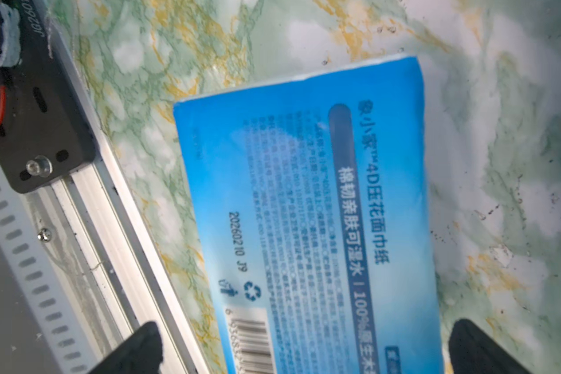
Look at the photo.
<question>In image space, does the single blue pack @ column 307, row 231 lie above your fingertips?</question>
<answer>Yes.</answer>
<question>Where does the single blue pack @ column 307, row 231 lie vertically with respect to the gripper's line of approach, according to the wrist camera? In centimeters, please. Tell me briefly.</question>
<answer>About 1.6 cm up.</answer>
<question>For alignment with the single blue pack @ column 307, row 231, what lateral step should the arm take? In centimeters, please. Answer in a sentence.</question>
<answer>It comes to 0.3 cm right.</answer>
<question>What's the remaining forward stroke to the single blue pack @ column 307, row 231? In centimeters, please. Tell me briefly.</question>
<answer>Close to 3.0 cm.</answer>
